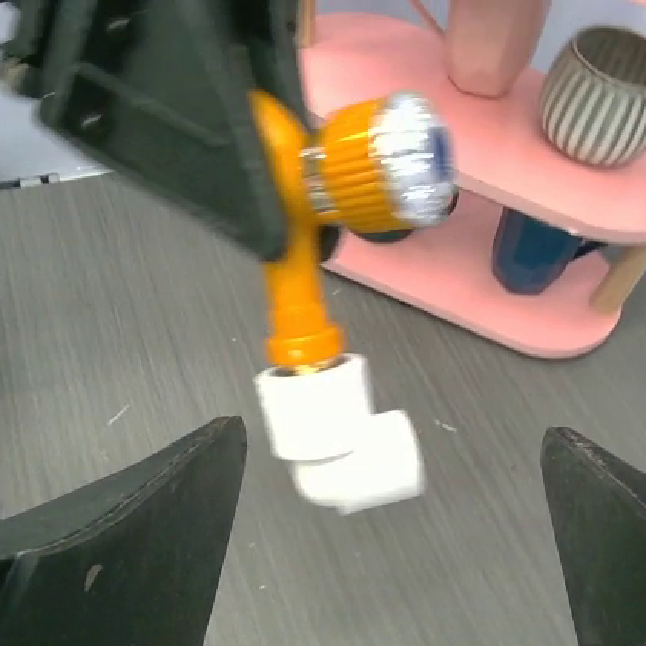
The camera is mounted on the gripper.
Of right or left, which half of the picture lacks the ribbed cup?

left

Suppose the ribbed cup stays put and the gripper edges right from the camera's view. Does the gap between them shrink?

yes

